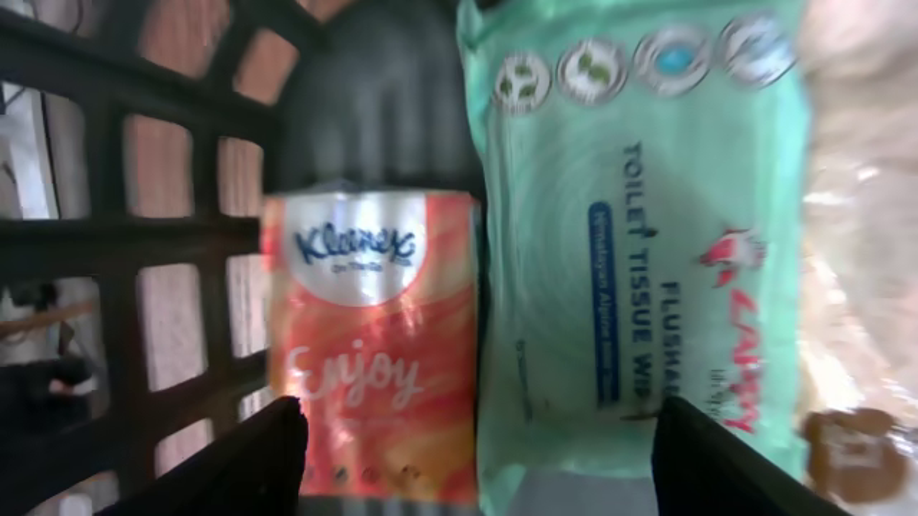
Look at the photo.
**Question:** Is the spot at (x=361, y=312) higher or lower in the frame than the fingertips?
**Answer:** Higher

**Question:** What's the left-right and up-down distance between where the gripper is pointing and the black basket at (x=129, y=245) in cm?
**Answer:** 6.3 left and 3.5 up

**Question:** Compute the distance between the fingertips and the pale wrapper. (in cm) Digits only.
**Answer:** 9.0

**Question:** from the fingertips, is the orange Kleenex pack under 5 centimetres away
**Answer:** Yes

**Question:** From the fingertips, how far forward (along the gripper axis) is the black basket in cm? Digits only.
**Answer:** 1.0

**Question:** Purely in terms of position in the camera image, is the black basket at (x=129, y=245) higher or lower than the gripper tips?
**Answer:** Higher

